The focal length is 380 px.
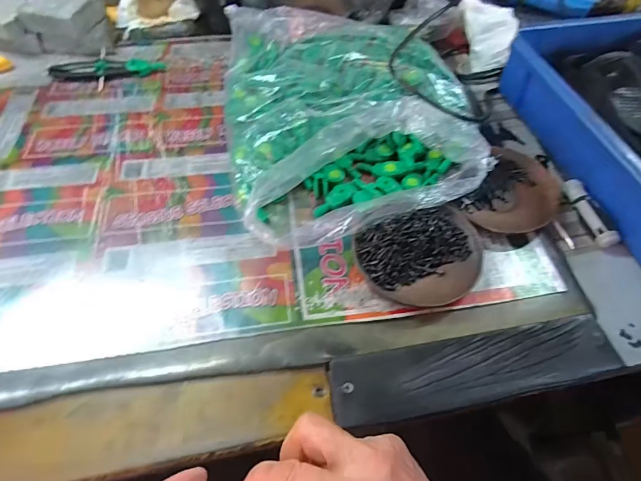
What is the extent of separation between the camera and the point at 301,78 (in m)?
0.434

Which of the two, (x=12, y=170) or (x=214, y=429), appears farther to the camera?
(x=12, y=170)

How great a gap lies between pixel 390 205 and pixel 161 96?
0.339 m

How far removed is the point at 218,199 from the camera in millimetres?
394

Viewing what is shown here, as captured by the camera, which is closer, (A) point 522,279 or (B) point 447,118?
(A) point 522,279

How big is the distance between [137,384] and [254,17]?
41.4 cm

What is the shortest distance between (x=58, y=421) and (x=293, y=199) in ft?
0.854

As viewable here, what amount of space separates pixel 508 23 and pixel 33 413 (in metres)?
0.684

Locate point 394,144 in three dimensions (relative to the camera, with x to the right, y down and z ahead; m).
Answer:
(0.083, -0.106, 0.417)

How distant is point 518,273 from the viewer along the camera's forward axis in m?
0.346

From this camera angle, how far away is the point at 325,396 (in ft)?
0.939

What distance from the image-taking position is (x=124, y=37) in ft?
1.839

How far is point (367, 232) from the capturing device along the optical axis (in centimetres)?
34.8

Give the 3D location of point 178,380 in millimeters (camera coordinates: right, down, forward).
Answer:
(-107, 106, 291)

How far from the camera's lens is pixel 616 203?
0.360 m

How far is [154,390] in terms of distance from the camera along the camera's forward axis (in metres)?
0.287

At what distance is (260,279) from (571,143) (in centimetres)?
35.8

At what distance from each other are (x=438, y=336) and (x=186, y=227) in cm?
25.3

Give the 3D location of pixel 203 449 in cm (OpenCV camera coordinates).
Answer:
(-7.9, 14.3, 26.3)

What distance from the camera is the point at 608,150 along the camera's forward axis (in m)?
0.352

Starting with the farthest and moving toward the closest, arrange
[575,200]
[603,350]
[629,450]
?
[629,450] > [575,200] > [603,350]

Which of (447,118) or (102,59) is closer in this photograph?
(447,118)

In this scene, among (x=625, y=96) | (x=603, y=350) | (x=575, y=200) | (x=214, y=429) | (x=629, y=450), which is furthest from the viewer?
(x=629, y=450)
